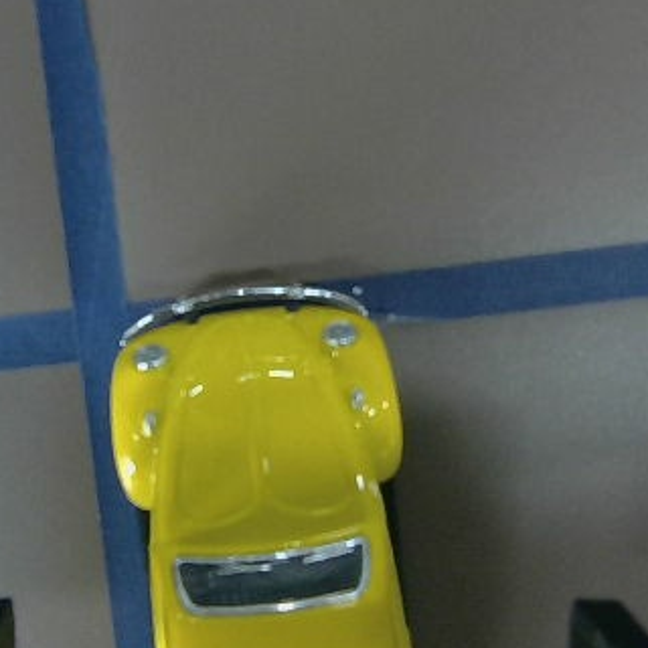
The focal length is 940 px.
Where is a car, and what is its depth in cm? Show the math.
Pixel: (256, 420)
Opposite edges: (148, 545), (388, 523)
Size in the image = √((388 − 148)² + (545 − 523)²) = 241 px
Real size ≈ 3.8 cm
Distance = focal length × real size ÷ size in the image = 940 × 3.8 ÷ 241 = 14.8 cm
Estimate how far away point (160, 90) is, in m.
0.17
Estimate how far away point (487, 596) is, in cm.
17.9
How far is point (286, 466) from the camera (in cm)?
14.7
